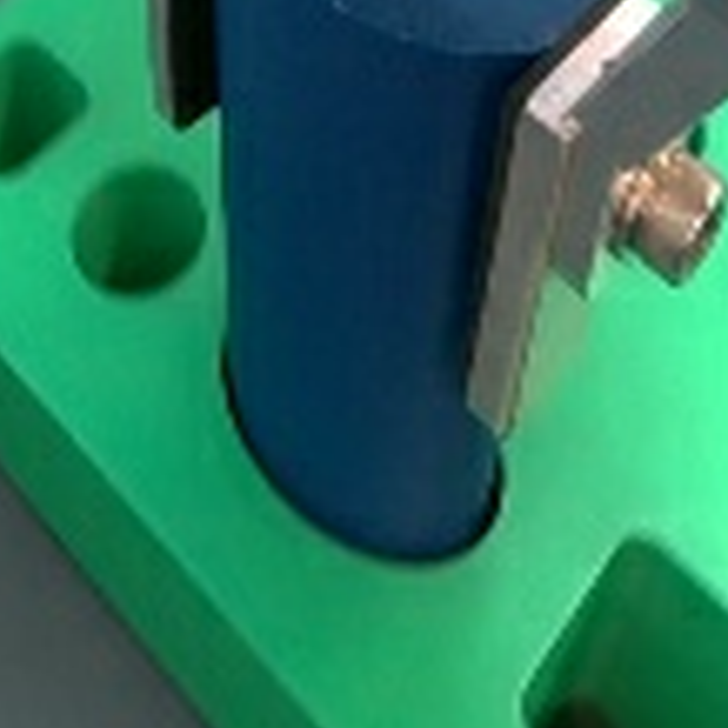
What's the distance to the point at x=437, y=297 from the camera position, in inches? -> 5.3 inches
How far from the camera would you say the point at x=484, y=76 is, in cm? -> 11.4 centimetres
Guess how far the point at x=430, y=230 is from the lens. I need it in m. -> 0.127 metres
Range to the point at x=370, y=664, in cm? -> 16.0 centimetres
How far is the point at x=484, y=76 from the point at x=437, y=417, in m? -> 0.044 metres
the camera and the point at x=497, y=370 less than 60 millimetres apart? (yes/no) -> No
